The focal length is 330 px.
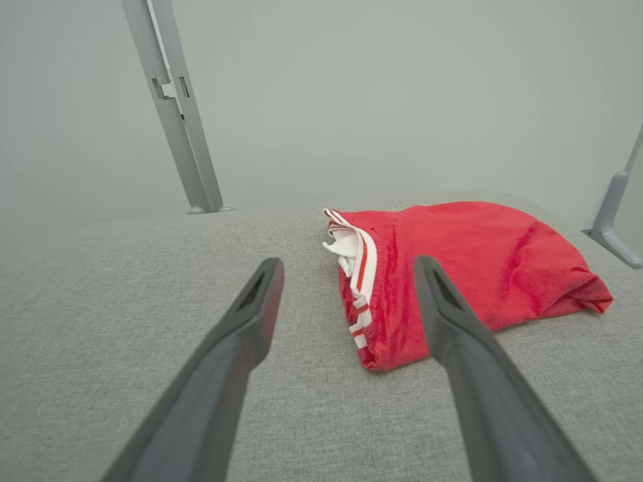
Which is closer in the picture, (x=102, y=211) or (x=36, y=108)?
(x=36, y=108)

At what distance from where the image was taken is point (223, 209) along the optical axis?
74.9 cm

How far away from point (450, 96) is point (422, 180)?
17.8cm

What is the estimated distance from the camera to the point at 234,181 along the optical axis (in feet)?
2.34

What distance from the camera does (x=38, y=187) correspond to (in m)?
0.71

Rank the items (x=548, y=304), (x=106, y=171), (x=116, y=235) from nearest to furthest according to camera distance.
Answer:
(x=548, y=304)
(x=116, y=235)
(x=106, y=171)

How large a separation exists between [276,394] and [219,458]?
0.489 ft

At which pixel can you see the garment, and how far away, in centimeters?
(464, 274), 23.7 centimeters

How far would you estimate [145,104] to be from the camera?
0.63 meters

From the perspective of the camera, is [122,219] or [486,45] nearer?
[486,45]

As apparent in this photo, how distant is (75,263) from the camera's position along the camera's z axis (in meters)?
0.34

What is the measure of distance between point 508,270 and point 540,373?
0.08m

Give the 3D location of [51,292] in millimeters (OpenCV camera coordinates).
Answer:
(-244, 46, 301)

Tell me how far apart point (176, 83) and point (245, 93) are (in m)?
0.12

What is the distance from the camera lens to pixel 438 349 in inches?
3.32

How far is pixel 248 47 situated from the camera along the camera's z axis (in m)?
0.58

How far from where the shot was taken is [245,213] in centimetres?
41.7

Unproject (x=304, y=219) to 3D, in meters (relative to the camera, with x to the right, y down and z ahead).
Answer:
(-0.019, -0.024, 0.385)
